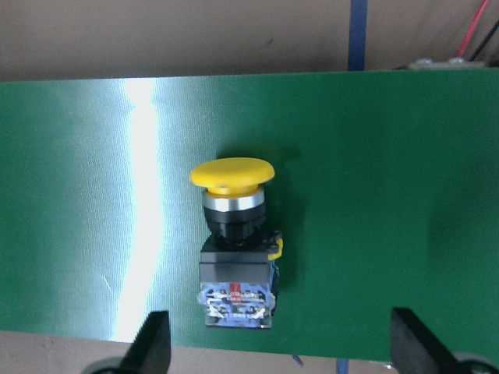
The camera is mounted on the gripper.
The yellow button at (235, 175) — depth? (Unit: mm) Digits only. 156
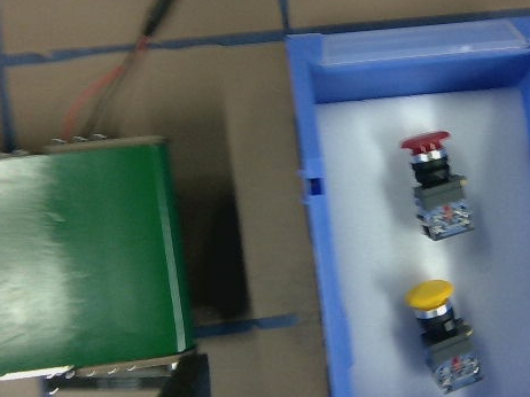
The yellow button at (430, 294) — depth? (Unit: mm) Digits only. 399
